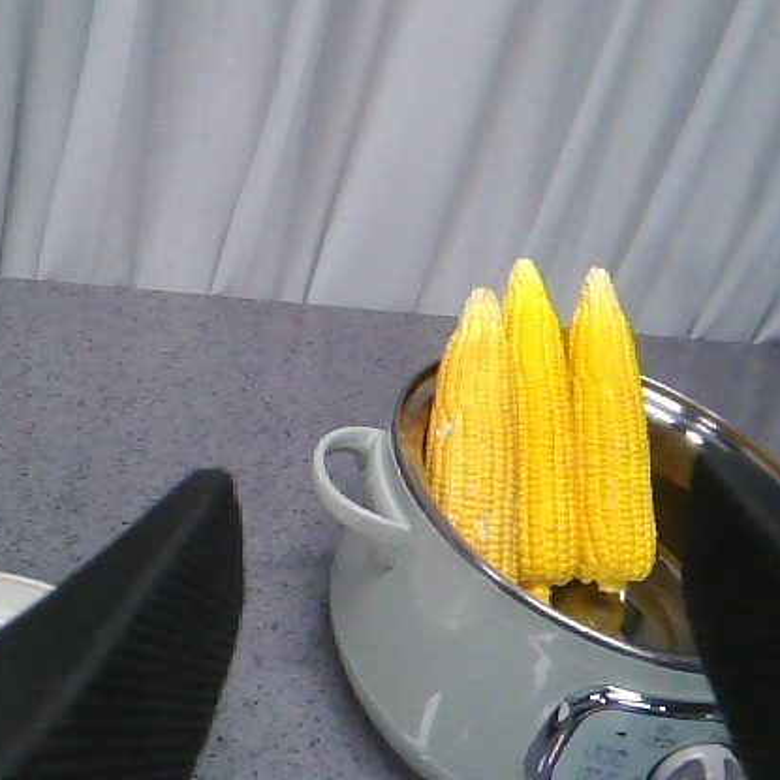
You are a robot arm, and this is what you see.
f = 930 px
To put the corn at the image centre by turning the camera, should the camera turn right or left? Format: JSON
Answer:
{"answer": "right"}
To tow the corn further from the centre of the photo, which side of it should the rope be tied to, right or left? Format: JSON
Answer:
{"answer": "right"}
